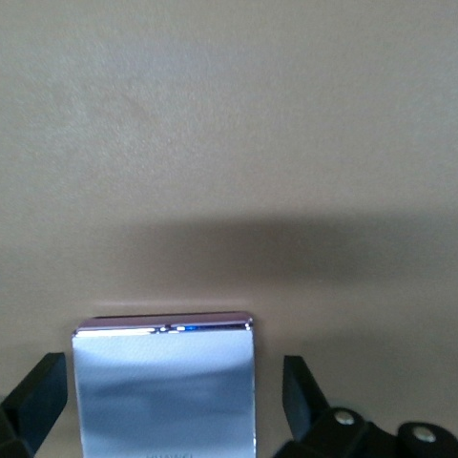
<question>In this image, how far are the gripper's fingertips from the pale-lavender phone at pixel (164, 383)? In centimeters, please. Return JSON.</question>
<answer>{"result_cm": 1.2}</answer>
